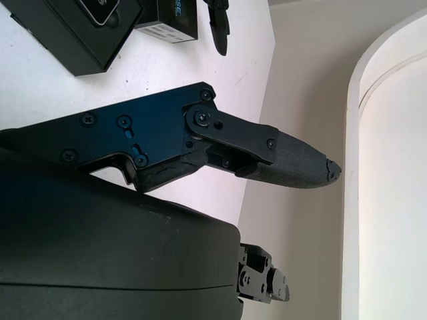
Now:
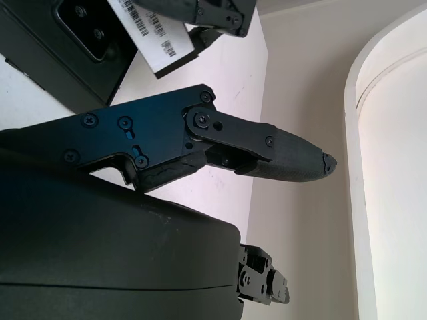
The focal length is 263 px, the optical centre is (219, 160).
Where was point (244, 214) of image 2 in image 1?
[239, 200]
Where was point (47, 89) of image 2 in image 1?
[49, 48]
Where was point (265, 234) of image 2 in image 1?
[258, 221]
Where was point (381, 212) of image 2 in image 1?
[374, 208]
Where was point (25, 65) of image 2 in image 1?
[29, 21]
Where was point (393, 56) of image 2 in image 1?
[402, 55]
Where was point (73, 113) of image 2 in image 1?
[74, 76]
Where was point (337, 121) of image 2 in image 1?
[339, 116]
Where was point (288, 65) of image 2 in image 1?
[296, 58]
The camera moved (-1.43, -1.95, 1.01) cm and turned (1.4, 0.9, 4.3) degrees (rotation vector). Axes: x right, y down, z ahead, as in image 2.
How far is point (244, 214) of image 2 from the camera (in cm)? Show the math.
Same point in image 1: (239, 200)
Lens distortion: small
Corrected for the turn = (239, 200) rotated by (-1.4, -0.9, -4.3) degrees = (238, 205)
Disparity in y = 205 - 214 = -9 px, too small to triangulate
Depth ≈ 65.3 cm
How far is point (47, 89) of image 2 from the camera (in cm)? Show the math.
Same point in image 1: (49, 48)
Lens distortion: small
Corrected for the turn = (49, 48) rotated by (-1.4, -0.9, -4.3) degrees = (37, 68)
Disparity in y = 68 - 89 = -21 px
Pixels from centre = 68 - 160 = -92 px
Depth = (focal length × move down - pixels from centre × move ahead) / disparity = (263 × (-1.95) - (-92) × 1.01) / (-21) = (-512.85 - (-92.92)) / (-21) = -419.93 / (-21) = 20.0 cm
